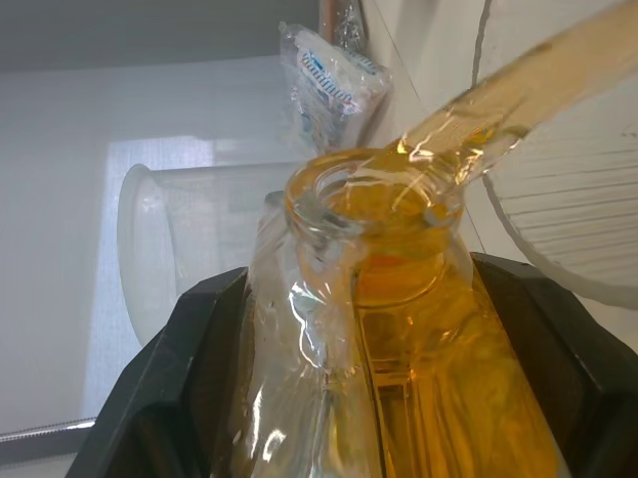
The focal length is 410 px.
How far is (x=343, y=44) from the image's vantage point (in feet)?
1.491

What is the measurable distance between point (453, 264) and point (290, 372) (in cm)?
3.9

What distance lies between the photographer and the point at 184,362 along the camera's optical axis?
6.2 centimetres

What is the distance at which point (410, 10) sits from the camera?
0.331 m

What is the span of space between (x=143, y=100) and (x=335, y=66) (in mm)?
577

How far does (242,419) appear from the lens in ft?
0.225

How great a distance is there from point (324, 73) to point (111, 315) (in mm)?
533

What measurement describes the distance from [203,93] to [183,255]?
2.036 ft

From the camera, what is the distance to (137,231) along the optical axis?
33.2 cm

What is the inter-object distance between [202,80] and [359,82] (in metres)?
0.556

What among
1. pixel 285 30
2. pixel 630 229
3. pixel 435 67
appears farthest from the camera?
pixel 285 30

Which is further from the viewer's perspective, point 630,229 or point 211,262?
point 211,262

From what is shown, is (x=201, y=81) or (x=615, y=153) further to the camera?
(x=201, y=81)

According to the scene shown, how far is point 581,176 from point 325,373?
0.528 feet

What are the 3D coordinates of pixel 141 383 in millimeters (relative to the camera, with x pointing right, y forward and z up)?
(-27, 61, -22)

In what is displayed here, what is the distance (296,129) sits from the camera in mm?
570

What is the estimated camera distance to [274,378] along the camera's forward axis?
7.1cm

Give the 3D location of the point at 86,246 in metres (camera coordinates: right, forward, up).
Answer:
(-0.416, 0.716, -0.013)

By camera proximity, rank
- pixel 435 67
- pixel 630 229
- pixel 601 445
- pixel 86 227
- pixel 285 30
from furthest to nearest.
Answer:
pixel 86 227 → pixel 285 30 → pixel 435 67 → pixel 630 229 → pixel 601 445

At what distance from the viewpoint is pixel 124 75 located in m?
0.830

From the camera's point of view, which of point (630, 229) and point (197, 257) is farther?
point (197, 257)

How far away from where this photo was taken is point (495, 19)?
217 millimetres

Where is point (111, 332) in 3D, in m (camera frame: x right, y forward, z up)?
(-0.347, 0.669, -0.155)
